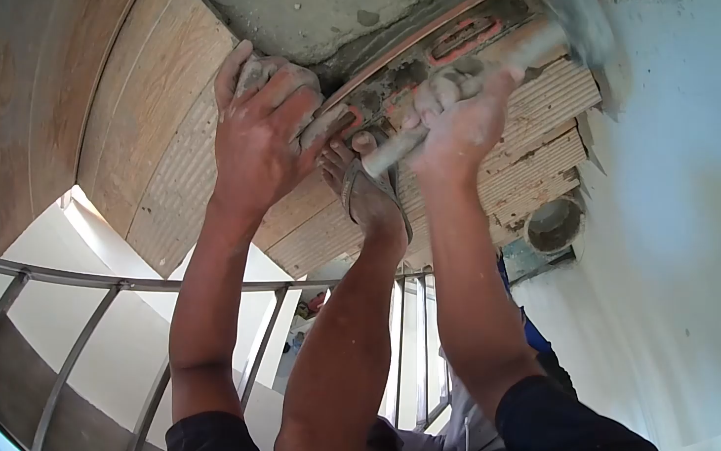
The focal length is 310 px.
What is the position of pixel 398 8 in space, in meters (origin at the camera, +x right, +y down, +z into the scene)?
(0.027, -0.185, 0.210)

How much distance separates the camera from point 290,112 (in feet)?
0.713

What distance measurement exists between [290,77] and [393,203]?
29.9 centimetres

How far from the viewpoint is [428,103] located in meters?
0.243

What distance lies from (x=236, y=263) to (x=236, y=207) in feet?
0.214

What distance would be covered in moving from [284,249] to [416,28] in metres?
0.539

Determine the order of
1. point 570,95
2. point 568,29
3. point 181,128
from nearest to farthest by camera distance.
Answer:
point 568,29, point 181,128, point 570,95

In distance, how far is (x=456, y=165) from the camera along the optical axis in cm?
23.0

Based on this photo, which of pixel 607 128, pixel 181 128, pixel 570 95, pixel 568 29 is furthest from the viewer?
pixel 607 128

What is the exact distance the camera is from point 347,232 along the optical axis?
609mm

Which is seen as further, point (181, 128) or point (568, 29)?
point (181, 128)

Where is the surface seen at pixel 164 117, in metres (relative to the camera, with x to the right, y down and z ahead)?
(-0.220, -0.114, 0.269)

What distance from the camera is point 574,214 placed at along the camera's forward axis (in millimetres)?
1110

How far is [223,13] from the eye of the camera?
21.8cm

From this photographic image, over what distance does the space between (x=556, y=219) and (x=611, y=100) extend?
1.015m

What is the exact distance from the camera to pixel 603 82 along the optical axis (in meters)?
0.319

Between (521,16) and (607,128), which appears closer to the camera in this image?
(521,16)

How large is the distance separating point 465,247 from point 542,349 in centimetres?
127.1

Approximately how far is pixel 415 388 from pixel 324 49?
91.9cm

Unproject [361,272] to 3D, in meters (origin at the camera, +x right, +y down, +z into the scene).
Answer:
(0.001, 0.064, 0.419)

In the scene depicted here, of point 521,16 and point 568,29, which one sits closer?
point 568,29

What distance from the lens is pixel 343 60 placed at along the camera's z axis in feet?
0.849

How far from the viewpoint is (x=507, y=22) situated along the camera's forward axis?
1.023ft
